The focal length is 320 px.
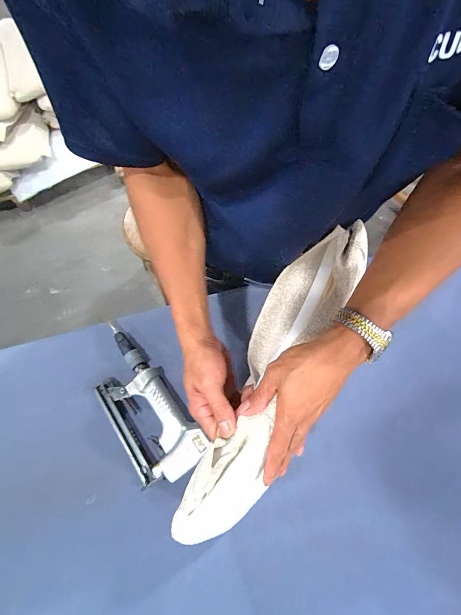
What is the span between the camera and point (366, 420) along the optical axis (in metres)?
0.532

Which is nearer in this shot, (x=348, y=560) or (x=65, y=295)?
(x=348, y=560)

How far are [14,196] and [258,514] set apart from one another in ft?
5.246

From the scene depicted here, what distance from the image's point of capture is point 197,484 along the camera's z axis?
33.6 centimetres

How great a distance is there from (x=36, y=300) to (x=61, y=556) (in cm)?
122.1

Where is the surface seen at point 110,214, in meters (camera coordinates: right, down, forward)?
(-0.575, -0.444, 1.517)

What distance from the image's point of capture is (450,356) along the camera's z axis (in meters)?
0.583

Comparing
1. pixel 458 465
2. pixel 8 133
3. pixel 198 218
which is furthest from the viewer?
pixel 8 133

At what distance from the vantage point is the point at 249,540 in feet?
1.536

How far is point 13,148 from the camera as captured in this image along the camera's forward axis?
1.387 meters

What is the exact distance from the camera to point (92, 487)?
19.81 inches

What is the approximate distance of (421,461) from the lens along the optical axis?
0.509m

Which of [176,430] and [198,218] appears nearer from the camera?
[198,218]

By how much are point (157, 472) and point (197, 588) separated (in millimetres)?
166

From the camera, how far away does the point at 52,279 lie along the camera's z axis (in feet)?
4.779

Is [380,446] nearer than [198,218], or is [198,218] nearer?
[198,218]

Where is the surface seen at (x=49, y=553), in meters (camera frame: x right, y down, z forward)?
(-0.272, 0.371, 0.477)

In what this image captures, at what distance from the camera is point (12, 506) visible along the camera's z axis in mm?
500

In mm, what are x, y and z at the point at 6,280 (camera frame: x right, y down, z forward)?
(-1014, -121, 1436)

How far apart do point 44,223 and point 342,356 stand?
159.5cm

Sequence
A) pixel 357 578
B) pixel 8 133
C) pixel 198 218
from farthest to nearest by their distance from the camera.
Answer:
pixel 8 133 → pixel 357 578 → pixel 198 218

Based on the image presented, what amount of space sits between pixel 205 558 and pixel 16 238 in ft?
5.019

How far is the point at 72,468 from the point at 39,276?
1198 mm
